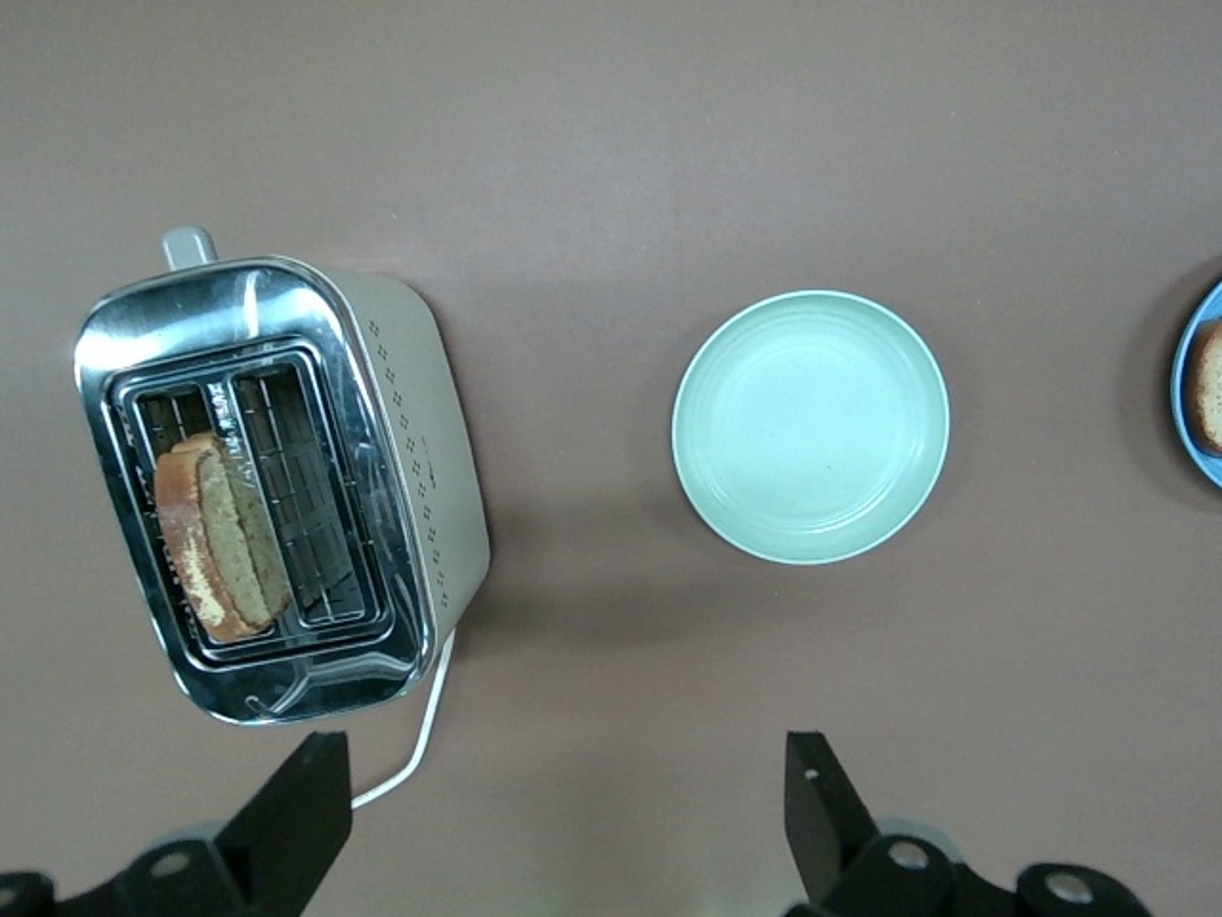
If I flick the pale green plate seen at <812, 409> sideways toward whichever left-or-right border of the image is closest, does it go right or left?
Answer:
right
Which side of centre would the pale green plate seen at <812, 409> appear on in a copy of this photo wrongly mirrored left-to-right twice, left or right?
Answer:
right
